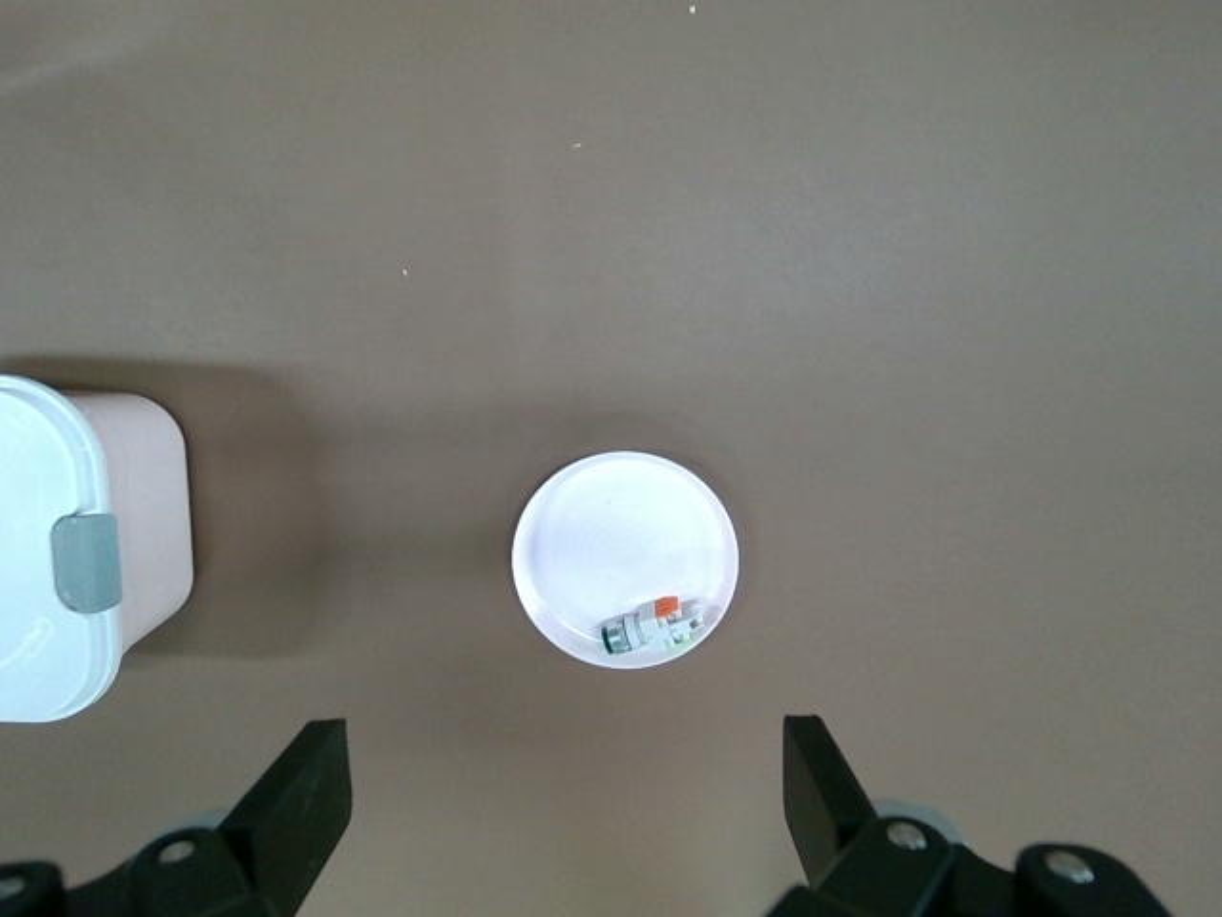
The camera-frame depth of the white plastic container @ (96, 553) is 48 cm.
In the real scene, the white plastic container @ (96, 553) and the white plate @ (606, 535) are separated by 36 cm, point to point.
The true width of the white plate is 18 cm.
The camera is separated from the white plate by 61 cm.
